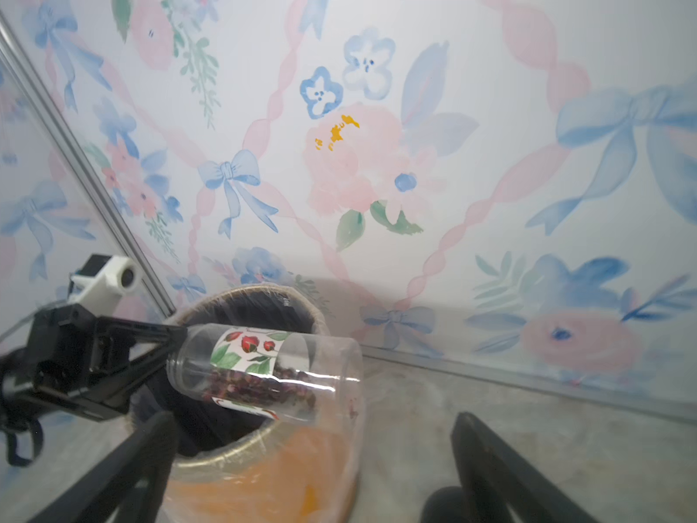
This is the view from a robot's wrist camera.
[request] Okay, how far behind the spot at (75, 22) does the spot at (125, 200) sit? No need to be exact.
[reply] By about 20 cm.
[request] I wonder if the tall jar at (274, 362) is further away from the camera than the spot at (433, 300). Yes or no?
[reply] no
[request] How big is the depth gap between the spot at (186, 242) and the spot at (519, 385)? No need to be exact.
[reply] I'd say 12 cm.
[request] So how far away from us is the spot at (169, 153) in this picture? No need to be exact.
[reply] Estimated at 54 cm.
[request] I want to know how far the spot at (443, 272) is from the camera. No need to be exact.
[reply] Around 47 cm.
